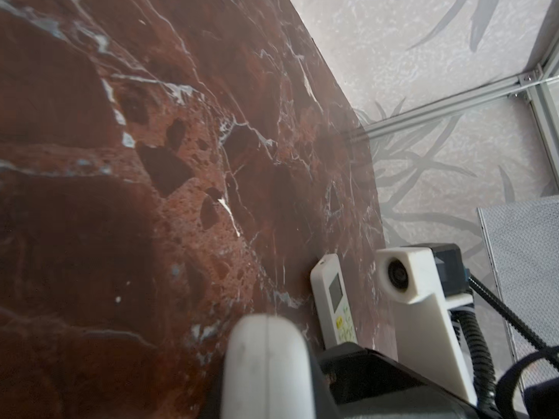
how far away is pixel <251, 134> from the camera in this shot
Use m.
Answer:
0.200 m.
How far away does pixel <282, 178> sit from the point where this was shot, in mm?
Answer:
234 mm.
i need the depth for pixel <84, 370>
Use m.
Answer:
0.085 m.
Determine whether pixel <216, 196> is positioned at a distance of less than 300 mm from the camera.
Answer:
Yes.
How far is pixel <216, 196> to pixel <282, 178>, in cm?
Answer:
9.1 cm.
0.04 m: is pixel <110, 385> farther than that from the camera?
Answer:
Yes.
